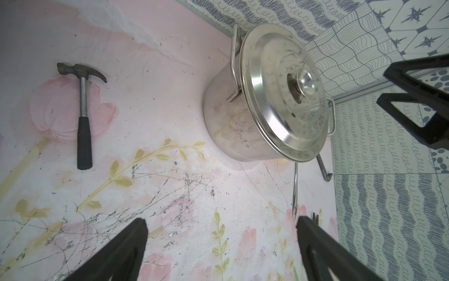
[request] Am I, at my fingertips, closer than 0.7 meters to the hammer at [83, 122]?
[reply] Yes.
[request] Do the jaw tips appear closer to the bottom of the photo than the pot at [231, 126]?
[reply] Yes.
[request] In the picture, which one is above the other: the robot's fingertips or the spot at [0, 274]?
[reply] The robot's fingertips.
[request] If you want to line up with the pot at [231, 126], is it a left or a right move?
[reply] Right.
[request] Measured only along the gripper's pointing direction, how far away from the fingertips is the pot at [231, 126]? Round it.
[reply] 9 inches.
